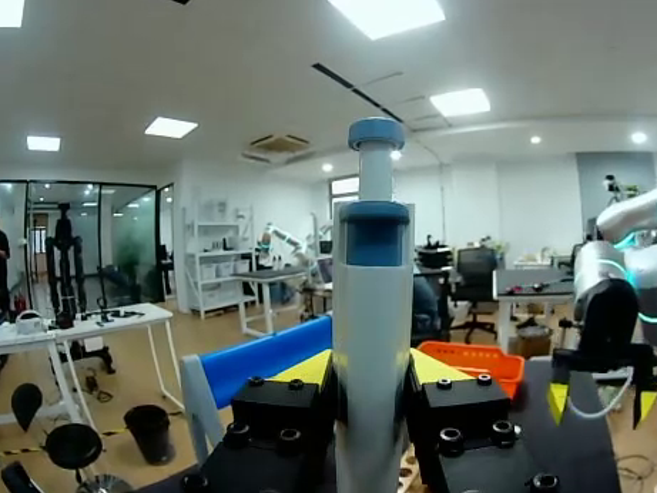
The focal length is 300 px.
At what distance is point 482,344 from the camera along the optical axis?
8.706ft

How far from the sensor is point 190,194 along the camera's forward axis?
4581 mm

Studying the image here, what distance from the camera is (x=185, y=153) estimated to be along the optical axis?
14.410 ft

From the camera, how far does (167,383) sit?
2115mm

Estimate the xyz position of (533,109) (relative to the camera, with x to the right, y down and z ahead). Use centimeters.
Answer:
(243.0, -168.7, 276.5)

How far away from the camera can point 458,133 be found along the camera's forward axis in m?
3.700

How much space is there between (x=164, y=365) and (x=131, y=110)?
8.848 feet

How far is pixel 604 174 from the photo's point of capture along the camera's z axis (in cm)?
348.2

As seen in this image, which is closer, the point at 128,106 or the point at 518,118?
the point at 128,106

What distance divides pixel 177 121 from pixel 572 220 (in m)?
6.099

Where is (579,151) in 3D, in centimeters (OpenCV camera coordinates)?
(430.4, -167.0, 373.6)

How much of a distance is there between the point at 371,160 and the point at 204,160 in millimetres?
5344

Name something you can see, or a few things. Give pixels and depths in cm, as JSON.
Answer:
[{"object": "pipette", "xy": [371, 354], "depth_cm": 7.7}]

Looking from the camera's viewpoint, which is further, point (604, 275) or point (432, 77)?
point (432, 77)

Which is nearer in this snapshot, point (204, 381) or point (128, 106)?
point (204, 381)

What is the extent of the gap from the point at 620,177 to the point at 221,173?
7099 millimetres

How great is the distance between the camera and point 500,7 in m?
1.299

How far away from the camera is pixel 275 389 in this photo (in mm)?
75
